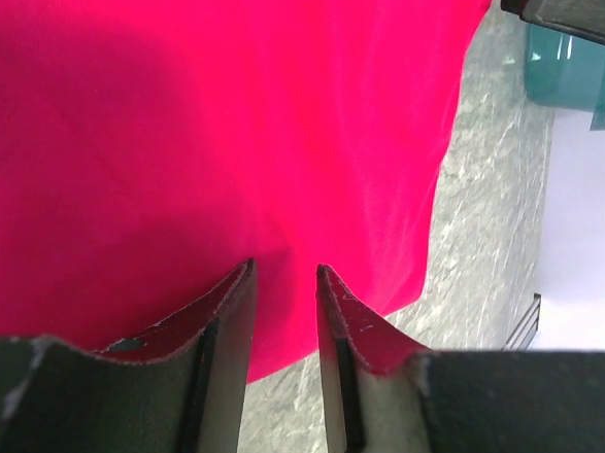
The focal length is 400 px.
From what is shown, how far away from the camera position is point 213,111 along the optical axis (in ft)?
0.439

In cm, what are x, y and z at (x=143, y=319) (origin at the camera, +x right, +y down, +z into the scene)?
(-5.0, 2.9, 12.7)

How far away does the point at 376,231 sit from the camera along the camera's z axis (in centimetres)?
21.9

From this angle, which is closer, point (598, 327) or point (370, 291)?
point (370, 291)

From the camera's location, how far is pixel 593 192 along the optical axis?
617 millimetres

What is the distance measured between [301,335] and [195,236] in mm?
75

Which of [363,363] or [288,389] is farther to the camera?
[288,389]

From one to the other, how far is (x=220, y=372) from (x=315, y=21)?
0.141 metres

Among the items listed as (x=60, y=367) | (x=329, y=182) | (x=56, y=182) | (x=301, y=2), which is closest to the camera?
(x=60, y=367)

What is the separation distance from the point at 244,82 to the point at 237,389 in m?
0.101

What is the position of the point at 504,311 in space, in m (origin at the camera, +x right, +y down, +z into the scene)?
(0.280, 0.118, 0.557)

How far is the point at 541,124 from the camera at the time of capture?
545mm

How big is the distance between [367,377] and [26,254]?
96 mm

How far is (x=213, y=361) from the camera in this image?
0.078 meters

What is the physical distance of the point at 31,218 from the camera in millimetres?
100

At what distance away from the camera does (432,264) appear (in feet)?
1.141

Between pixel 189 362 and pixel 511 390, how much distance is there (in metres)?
0.051

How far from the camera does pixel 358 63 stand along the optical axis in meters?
0.188

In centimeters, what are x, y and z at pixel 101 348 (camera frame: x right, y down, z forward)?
(-5.9, 3.6, 11.9)

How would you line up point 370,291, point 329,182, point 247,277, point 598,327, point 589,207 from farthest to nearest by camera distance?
point 598,327 → point 589,207 → point 370,291 → point 329,182 → point 247,277

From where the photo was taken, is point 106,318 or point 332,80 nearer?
point 106,318

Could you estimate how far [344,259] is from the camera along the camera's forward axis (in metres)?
0.201

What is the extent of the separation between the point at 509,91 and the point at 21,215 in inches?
18.08
